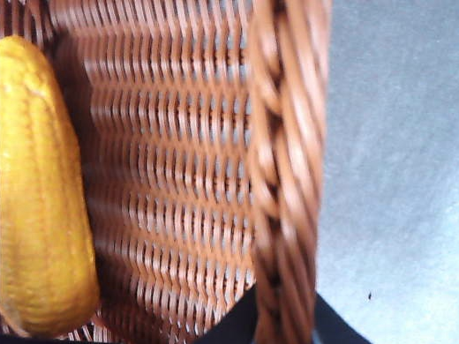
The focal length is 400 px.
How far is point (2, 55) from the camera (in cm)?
17.7
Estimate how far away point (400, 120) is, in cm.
28.9
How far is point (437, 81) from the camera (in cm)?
28.2
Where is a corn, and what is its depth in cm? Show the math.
Position in the image: (41, 185)
Edges: (48, 60), (48, 337)
Span in pixels = 337 - 60 = 277 px
Real span ≈ 13.1 cm
Depth = focal length · real span / span in pixels = 400 · 13.1 / 277 = 18.9 cm
